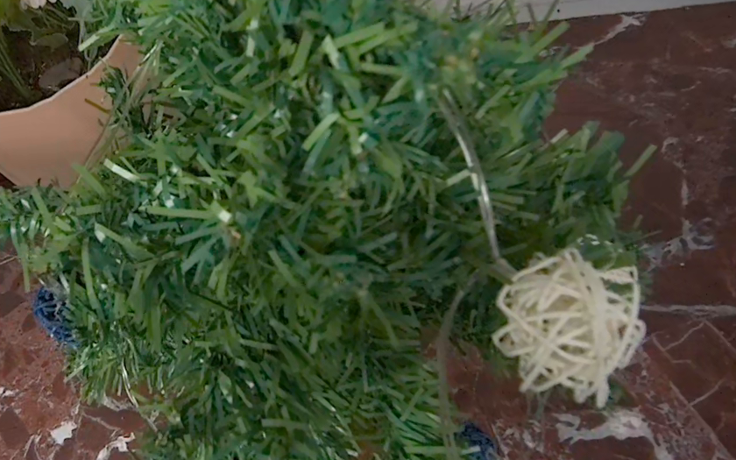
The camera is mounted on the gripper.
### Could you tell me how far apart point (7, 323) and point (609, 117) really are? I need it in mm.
529

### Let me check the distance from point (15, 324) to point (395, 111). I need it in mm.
461

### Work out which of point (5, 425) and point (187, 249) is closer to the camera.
point (187, 249)

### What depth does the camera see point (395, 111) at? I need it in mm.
139

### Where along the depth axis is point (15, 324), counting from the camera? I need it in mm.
462

